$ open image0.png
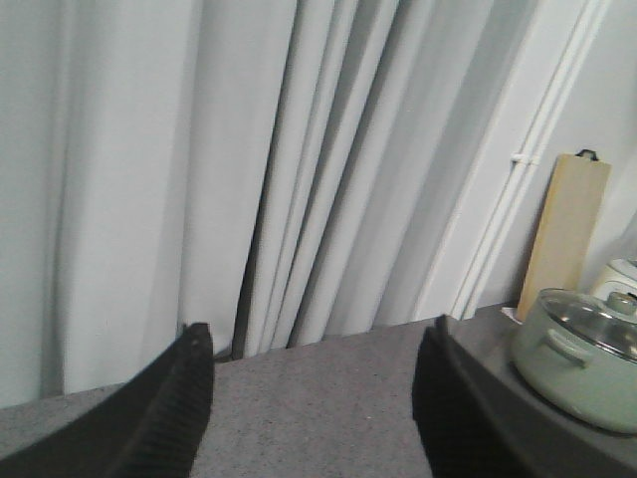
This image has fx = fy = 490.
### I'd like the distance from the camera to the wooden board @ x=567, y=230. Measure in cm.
I'd estimate 116.4 cm.

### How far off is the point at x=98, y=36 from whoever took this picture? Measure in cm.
43.1 cm.

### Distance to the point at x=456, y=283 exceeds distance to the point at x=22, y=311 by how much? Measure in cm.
Roughly 53.7 cm farther from the camera.

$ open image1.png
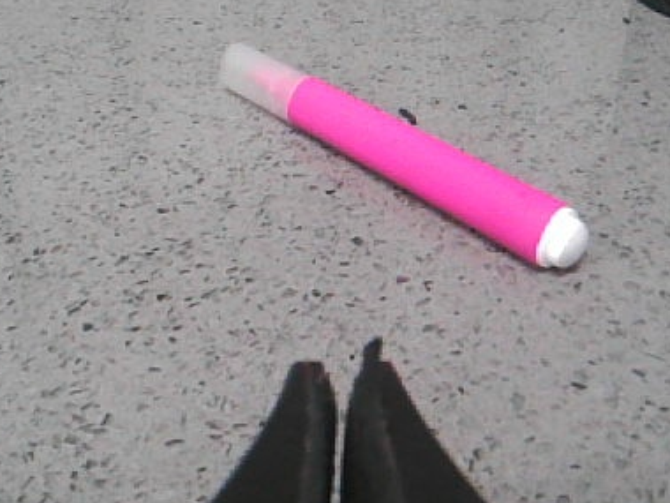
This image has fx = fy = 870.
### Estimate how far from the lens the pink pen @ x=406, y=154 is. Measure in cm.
About 22.6 cm from the camera.

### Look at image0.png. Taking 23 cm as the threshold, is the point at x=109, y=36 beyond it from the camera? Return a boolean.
true

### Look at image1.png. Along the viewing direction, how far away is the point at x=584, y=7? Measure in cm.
31.7 cm, roughly.

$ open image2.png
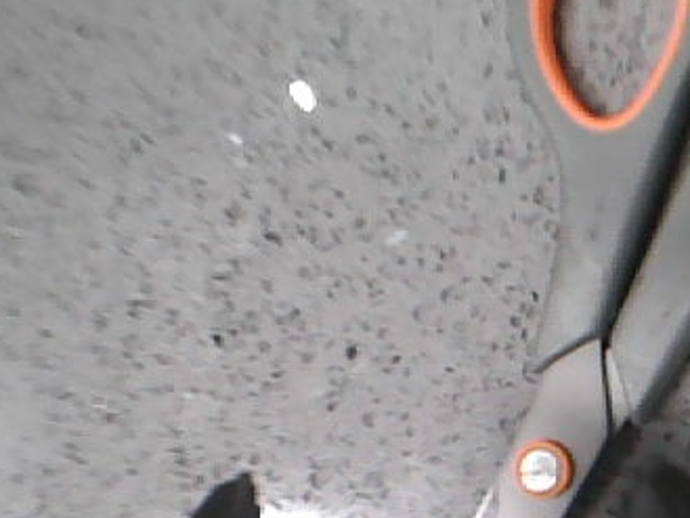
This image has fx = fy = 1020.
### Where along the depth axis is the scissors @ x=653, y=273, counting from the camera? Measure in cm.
It's roughly 17.5 cm from the lens.

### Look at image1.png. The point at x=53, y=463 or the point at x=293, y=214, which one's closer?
Looks like the point at x=53, y=463.

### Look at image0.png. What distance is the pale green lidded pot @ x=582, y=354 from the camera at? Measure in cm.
I'd estimate 75.7 cm.

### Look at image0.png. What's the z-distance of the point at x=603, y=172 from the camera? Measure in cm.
121.6 cm or so.

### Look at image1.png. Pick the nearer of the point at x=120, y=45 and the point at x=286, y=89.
The point at x=286, y=89 sits closer.

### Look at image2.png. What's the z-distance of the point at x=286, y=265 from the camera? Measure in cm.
Its depth is about 21.6 cm.

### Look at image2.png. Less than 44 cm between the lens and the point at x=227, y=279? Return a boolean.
true

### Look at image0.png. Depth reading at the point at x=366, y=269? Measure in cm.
Around 83.4 cm.

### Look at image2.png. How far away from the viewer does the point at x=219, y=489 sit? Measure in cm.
Estimated at 10.8 cm.

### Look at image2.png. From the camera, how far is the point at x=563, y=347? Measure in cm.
Around 18.3 cm.

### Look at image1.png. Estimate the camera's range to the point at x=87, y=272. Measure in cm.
21.3 cm from the camera.

